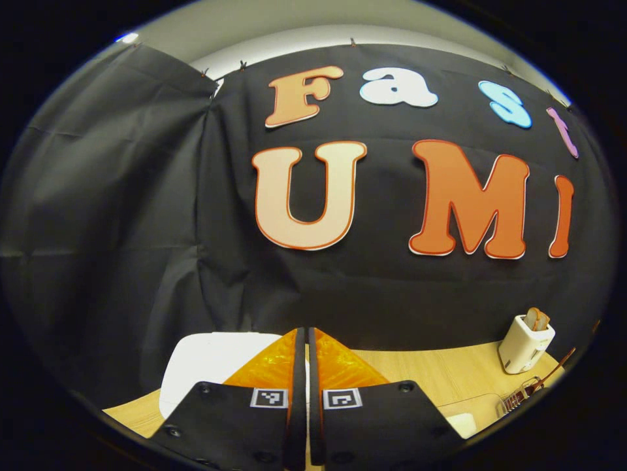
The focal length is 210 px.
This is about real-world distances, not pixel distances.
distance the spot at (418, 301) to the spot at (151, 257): 0.81 m
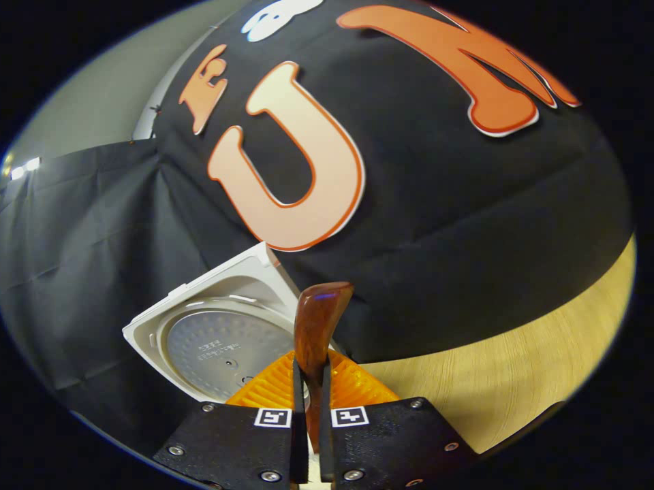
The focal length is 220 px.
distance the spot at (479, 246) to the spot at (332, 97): 0.29 m
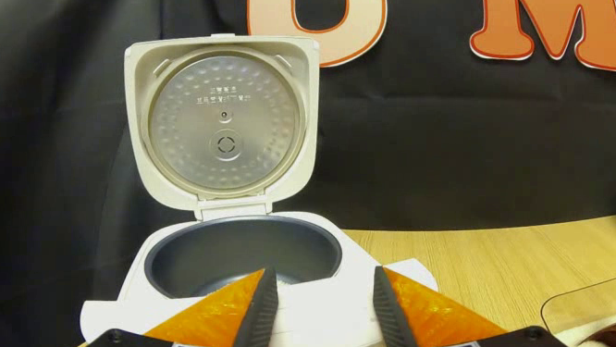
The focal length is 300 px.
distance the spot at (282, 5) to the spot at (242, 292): 0.57 m
